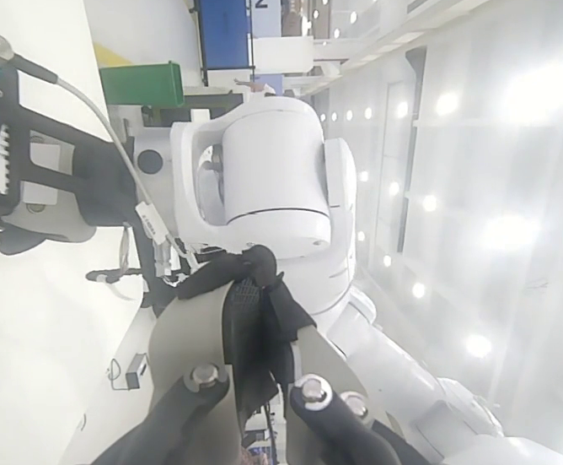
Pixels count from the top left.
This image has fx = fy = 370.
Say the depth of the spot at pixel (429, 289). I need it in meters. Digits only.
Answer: 5.893
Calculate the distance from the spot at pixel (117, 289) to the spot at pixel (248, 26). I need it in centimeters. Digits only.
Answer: 605.8
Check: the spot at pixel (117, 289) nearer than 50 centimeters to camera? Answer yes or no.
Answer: No
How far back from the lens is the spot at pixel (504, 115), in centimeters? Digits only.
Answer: 493.9
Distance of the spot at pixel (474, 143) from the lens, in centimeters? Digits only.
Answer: 532.6
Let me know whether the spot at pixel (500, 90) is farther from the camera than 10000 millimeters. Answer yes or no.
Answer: No
